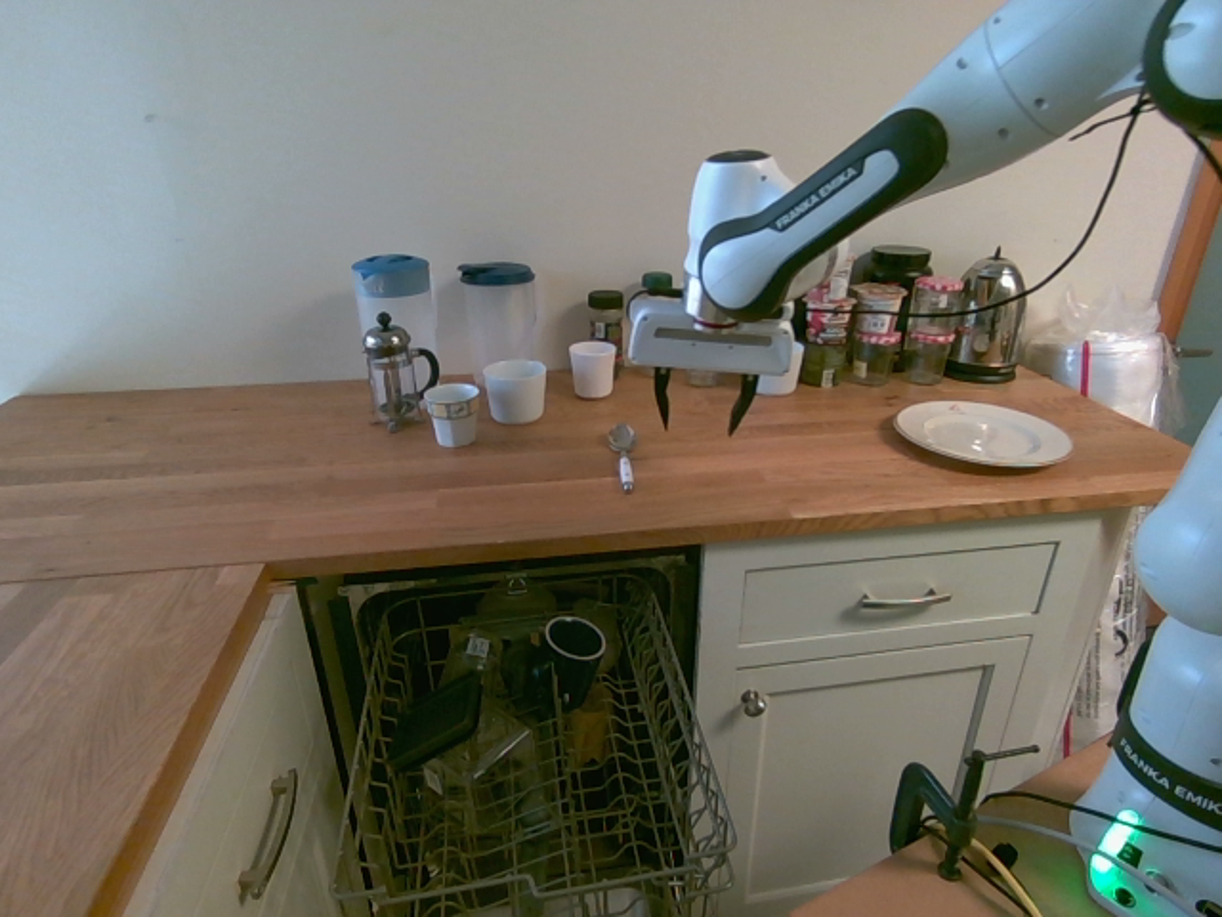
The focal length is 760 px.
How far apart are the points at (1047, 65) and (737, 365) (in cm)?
45.0
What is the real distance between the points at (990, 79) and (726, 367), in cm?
42.8
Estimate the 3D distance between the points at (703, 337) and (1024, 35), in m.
0.44
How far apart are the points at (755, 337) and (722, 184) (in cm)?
19.3
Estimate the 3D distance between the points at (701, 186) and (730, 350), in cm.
20.1
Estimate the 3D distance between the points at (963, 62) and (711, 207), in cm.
27.6
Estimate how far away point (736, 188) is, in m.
0.79
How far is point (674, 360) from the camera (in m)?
0.93
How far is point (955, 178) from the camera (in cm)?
61.8
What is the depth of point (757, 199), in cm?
79.0
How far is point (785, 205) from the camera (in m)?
0.67
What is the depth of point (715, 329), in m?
0.89
